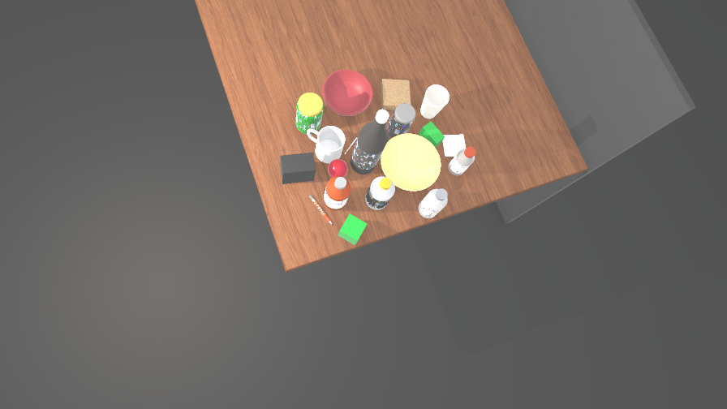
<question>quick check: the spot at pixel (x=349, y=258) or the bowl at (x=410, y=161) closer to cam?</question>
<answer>the bowl at (x=410, y=161)</answer>
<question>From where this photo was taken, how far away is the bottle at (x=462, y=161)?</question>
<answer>about 1.45 metres</answer>
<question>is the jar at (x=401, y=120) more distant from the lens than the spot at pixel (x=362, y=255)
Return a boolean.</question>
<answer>false</answer>
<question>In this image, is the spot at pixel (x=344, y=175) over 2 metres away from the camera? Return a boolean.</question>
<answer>false</answer>
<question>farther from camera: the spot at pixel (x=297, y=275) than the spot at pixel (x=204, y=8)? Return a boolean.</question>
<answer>true</answer>
